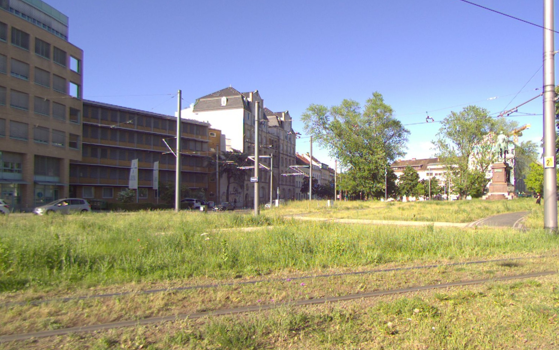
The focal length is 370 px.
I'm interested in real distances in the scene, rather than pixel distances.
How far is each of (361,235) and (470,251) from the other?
3474 mm

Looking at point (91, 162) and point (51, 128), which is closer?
point (51, 128)

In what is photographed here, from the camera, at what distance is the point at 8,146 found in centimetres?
4459

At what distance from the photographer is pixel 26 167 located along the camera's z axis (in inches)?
1828

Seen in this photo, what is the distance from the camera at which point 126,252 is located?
26.8 ft

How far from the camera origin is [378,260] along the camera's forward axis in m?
8.28

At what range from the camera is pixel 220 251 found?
8058 mm

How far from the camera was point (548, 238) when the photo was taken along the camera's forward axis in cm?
1159

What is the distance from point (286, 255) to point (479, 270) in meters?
3.96

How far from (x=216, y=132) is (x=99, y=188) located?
26735 mm

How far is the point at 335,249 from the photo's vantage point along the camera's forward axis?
9074mm

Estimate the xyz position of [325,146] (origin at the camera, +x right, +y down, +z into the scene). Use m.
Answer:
(9.01, -5.31, 72.13)

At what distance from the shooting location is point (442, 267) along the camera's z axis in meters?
7.54

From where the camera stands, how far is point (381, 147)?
71.1m

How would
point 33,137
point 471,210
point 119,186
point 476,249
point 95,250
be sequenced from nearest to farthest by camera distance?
1. point 95,250
2. point 476,249
3. point 471,210
4. point 33,137
5. point 119,186

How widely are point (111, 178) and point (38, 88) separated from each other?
60.4ft

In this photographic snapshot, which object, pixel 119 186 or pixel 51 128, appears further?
pixel 119 186

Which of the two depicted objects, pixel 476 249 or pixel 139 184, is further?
pixel 139 184

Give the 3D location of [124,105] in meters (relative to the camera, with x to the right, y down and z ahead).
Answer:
(-26.40, -11.34, 65.11)

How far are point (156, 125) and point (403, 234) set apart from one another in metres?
64.7

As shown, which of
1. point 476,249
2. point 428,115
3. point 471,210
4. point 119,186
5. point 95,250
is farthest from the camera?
point 119,186

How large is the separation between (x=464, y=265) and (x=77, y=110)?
58.9m

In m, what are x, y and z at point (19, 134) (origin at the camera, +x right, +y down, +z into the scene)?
(-31.02, -4.64, 45.99)
